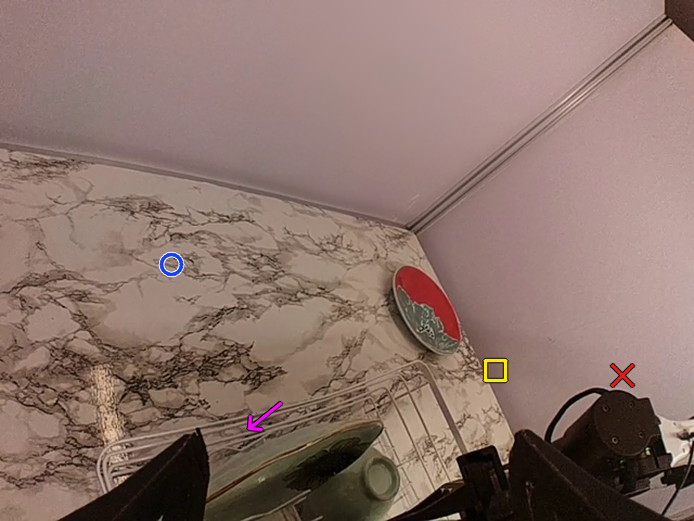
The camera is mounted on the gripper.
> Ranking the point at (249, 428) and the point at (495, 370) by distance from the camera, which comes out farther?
point at (495, 370)
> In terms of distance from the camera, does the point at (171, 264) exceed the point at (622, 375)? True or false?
false
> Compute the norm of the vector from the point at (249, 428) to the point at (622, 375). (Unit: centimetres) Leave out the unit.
76.2
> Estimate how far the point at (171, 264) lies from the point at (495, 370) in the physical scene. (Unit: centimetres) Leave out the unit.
76.7
